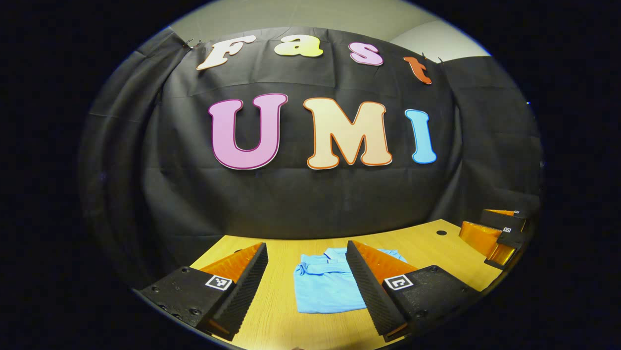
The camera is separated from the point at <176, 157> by 48 cm.
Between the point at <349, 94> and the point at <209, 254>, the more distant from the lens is the point at <349, 94>.
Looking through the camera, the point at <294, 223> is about 56 cm away.
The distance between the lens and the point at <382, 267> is 8 cm.
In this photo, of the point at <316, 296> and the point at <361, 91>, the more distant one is the point at <361, 91>.
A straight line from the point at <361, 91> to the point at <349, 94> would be 6 cm long.
